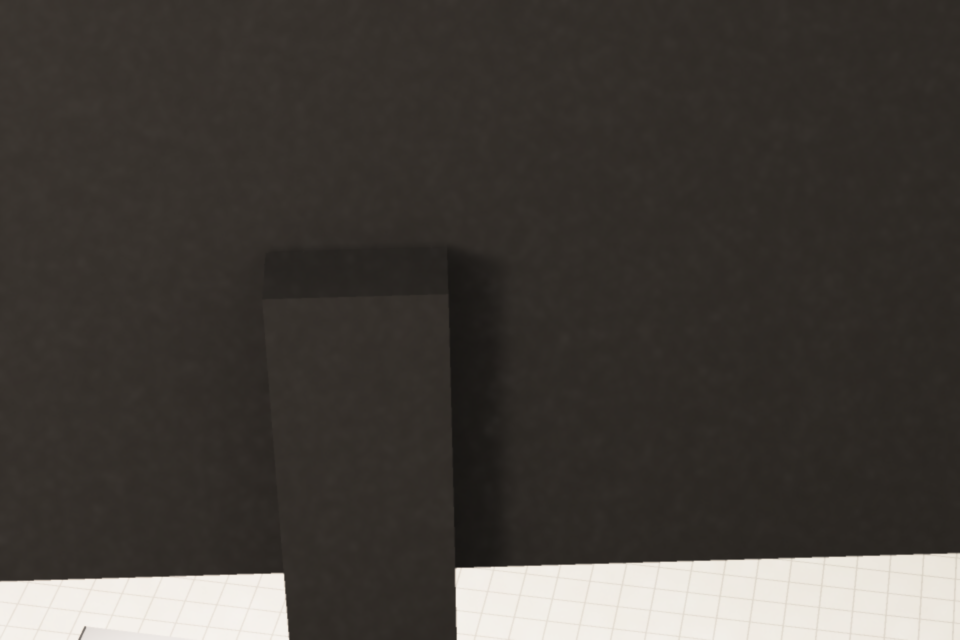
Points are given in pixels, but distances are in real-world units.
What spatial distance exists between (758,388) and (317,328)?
14.8cm

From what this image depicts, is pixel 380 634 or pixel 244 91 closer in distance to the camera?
pixel 244 91

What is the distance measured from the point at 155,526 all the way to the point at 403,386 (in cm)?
11.5

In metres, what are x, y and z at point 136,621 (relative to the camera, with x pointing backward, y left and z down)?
(-2.193, 0.306, 0.269)

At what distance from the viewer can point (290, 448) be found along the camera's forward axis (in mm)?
759

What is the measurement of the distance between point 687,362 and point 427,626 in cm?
12.3

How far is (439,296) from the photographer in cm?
72.7

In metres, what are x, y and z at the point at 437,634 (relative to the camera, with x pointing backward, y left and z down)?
(-0.805, 0.014, 0.103)

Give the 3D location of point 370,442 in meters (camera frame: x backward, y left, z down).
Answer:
(-0.758, 0.034, 0.038)

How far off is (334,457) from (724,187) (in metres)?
0.146

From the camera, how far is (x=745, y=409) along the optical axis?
78.9cm

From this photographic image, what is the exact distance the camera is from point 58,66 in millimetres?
709

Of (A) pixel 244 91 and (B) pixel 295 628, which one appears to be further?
(B) pixel 295 628

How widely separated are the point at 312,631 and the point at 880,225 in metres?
0.226

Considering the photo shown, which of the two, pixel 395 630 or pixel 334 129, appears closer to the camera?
pixel 334 129

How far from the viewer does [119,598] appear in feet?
7.276

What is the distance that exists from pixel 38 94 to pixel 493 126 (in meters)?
0.133

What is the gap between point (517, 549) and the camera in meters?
0.820

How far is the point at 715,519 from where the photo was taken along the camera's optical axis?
815 mm

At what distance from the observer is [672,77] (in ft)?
2.352

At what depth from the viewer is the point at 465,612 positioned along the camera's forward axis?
219.7cm
